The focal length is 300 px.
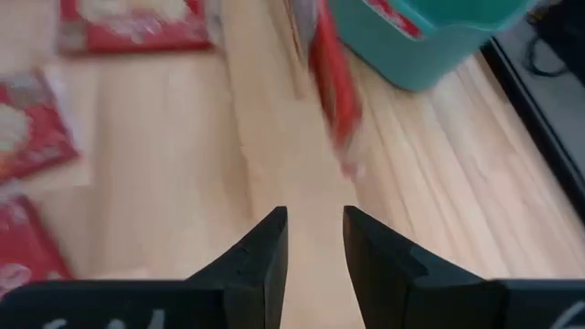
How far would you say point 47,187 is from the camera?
25.5 centimetres

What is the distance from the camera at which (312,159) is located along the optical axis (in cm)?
31.7

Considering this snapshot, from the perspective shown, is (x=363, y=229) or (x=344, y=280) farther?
(x=344, y=280)

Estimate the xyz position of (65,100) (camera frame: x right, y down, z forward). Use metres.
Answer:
(-0.222, -0.066, 0.289)

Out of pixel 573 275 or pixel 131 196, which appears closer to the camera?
pixel 131 196

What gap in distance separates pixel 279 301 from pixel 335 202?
0.23 meters

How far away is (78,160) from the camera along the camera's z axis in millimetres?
270

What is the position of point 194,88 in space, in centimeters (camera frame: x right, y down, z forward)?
(-10.6, -8.7, 32.6)

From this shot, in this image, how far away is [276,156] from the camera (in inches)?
12.22

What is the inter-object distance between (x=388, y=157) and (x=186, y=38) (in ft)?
0.88

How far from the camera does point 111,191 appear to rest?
264 mm

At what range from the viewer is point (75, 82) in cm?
30.2

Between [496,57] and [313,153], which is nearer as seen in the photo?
[313,153]

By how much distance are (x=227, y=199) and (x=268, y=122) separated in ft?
0.32

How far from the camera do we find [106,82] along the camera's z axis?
309 millimetres

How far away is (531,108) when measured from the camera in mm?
393

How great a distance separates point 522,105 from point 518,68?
5.9cm
